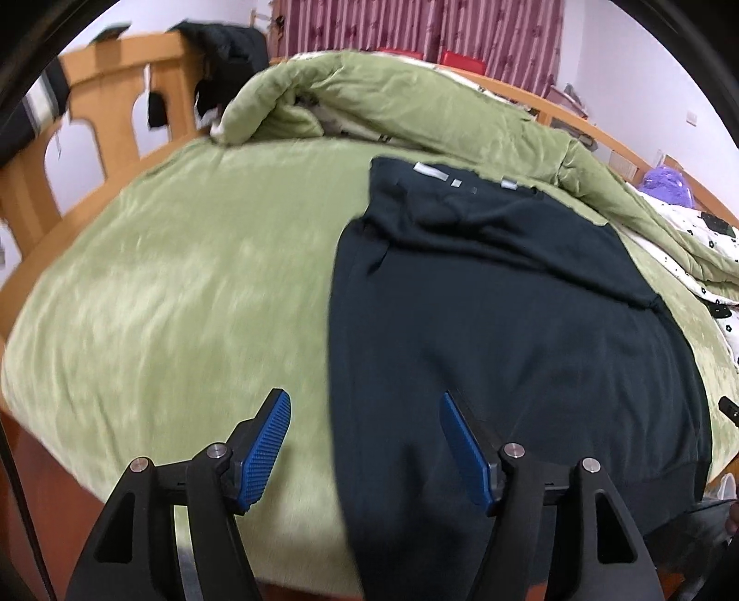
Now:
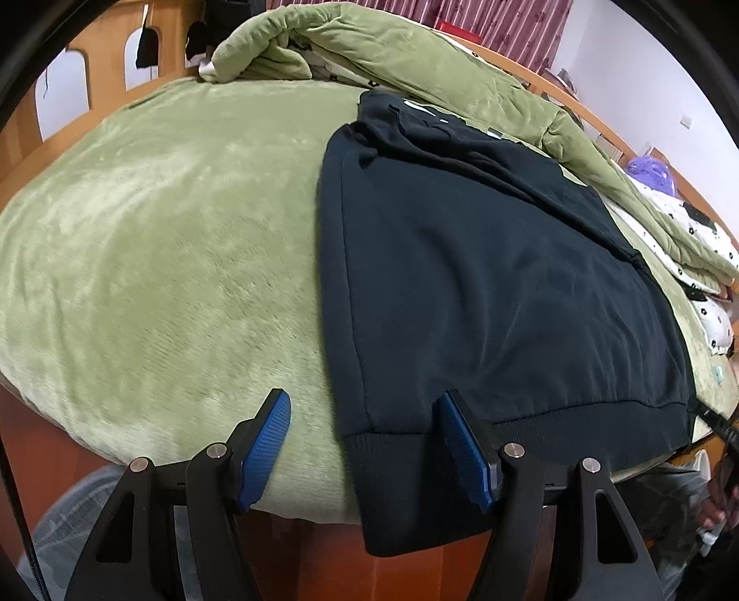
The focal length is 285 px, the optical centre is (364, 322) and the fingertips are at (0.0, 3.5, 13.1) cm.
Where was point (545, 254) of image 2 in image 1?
[554, 345]
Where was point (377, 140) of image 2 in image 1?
[386, 233]
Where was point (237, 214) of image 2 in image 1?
[254, 345]
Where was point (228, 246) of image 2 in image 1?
[247, 386]
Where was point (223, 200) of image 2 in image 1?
[241, 324]
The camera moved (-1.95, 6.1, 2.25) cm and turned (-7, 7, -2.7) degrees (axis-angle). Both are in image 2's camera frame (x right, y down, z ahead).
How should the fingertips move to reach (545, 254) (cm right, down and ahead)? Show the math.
Match in image 1: (554, 345)
Lens distortion: too large to triangulate
Depth by eye ≈ 20.5 cm
Right of the camera ≈ 15.6 cm
Down from the camera ≈ -5.8 cm
Offset = (right, down, depth) - fingertips = (15.6, -5.8, 20.5) - (0.0, 3.5, 13.1) = (15.6, -9.3, 7.4) cm
Between the fingers? no
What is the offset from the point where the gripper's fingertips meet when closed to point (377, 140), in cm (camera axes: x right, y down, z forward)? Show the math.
Match in image 1: (386, 233)
Lens distortion: too large to triangulate
Depth by eye ≈ 24.7 cm
Right of the camera ≈ 1.3 cm
Down from the camera ≈ -18.5 cm
Offset = (right, down, depth) - fingertips = (1.3, -18.5, 24.7) - (0.0, 3.5, 13.1) = (1.3, -22.0, 11.6) cm
Between the fingers? no
